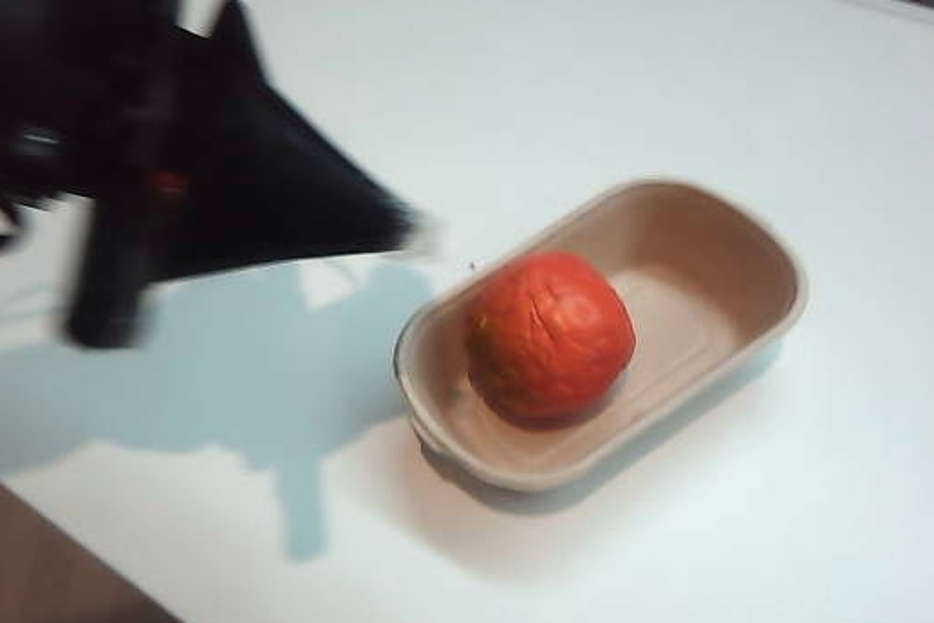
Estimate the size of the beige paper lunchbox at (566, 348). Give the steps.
Physical size ≈ 19.1 cm
Edge pixels: (425, 443), (756, 222)
Size in the image = √((756 - 425)² + (443 - 222)²) = 398 px
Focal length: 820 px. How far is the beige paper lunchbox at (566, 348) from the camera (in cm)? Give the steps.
Depth = focal length · physical size / size in the image = 820 · 19.1 / 398 = 39.4 cm
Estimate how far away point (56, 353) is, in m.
0.459
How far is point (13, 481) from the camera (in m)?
0.420
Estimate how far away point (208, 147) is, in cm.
21.4
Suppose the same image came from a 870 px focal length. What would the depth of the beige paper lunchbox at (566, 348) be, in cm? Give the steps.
Depth = focal length · physical size / size in the image = 870 · 19.1 / 398 = 41.8 cm
